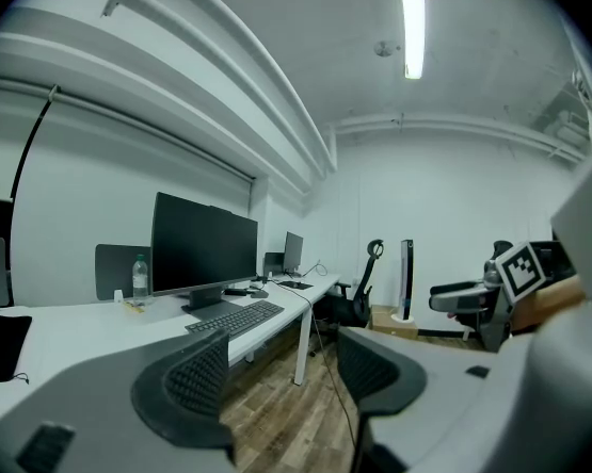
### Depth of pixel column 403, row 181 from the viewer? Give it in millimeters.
around 2046 mm

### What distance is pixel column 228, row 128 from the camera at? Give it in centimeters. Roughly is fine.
around 114 cm

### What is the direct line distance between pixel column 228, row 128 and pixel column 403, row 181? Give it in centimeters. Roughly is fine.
around 226 cm

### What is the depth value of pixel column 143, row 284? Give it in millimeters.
around 495 mm

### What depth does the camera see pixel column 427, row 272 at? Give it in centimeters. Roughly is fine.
around 178 cm

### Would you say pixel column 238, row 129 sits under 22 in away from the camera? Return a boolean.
false

